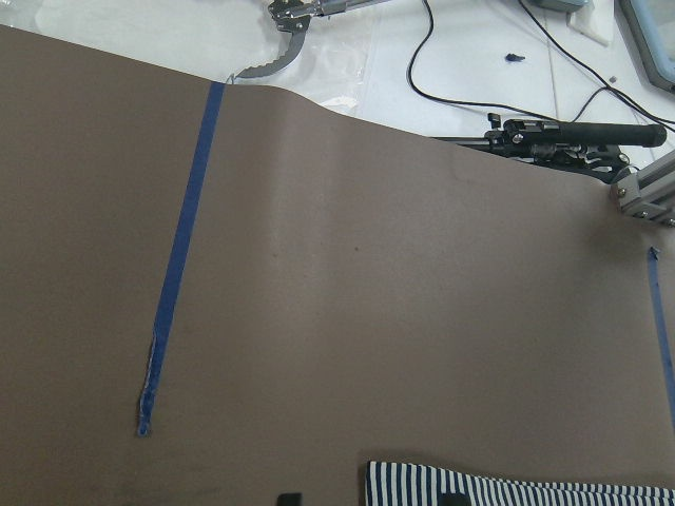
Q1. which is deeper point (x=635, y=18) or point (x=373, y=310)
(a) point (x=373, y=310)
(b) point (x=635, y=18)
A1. b

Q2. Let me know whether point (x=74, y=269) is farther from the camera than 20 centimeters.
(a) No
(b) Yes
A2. b

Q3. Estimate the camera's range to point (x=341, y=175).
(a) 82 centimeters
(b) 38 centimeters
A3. b

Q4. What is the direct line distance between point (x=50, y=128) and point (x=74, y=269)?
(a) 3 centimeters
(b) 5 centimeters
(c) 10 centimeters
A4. c

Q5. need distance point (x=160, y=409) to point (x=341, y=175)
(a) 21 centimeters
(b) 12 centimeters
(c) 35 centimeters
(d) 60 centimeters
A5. a

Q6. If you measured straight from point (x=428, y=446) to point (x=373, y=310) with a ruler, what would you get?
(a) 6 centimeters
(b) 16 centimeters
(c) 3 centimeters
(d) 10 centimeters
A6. d

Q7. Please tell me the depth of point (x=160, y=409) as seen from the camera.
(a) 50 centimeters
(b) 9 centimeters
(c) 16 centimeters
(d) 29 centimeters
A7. d

